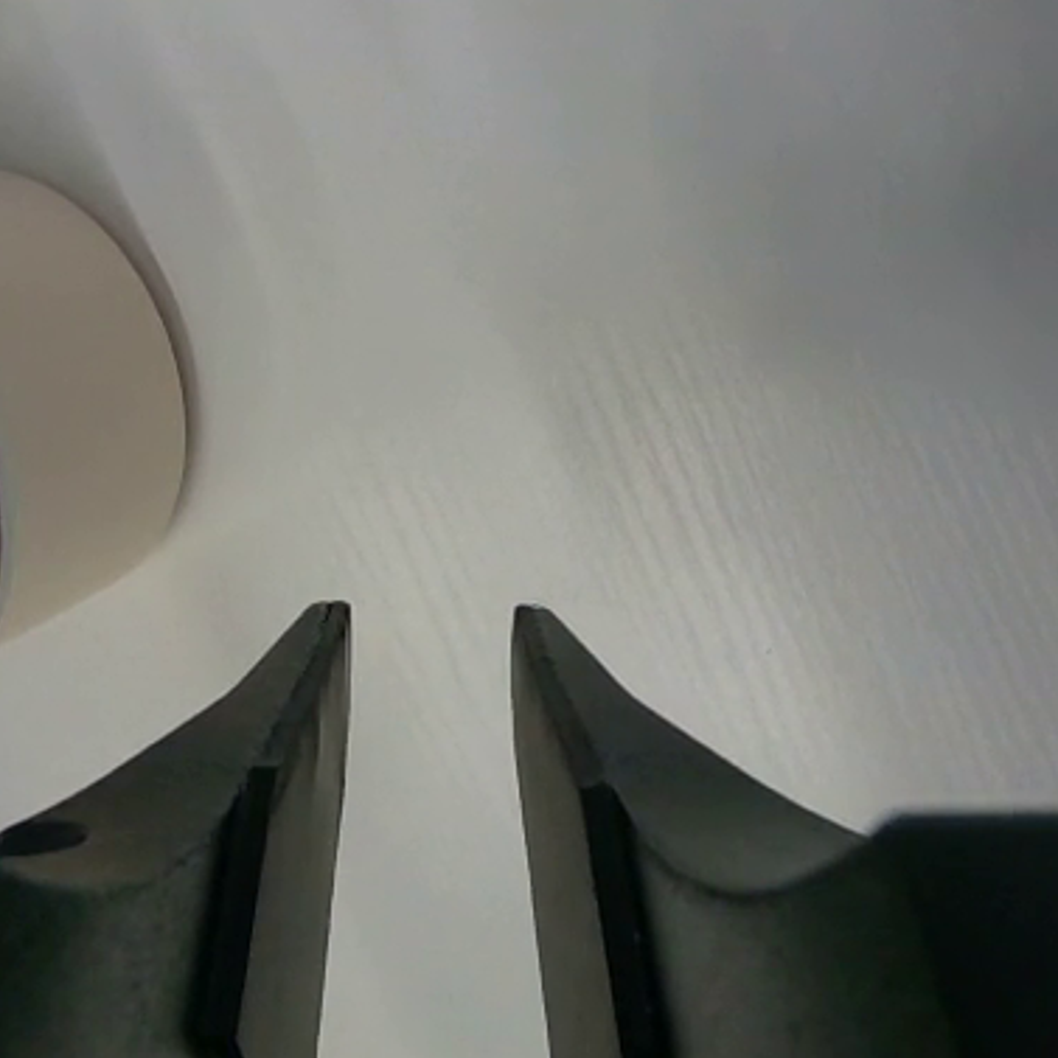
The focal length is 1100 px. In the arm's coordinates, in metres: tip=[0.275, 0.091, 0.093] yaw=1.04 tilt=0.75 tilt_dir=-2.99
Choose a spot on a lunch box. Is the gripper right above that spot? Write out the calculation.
Lunch box: pixel (65, 422)
Where the gripper would land: (647, 472)
Error right in the image ≈ -0.113 m
Error up in the image ≈ 0.007 m
Image right, in the arm's axes = (cos(yaw), sin(yaw)) = (cos(1.04), sin(1.04)) = (0.506, 0.862)
Image up, in the arm's axes = (-sin(yaw), cos(yaw)) = (-0.862, 0.506)
Move = error right × image right + error up × image up = -0.113 × (0.506, 0.862) + 0.007 × (-0.862, 0.506) = (-0.063, -0.094) m
Target = tip + move = (0.275, 0.091) + (-0.063, -0.094) = (0.212, -0.003) m
Length of the move = √((-0.063)² + (-0.094)²) = 0.113 m
Lined up (within 0.02 m)? 0.113 ≥ 0.02, so no
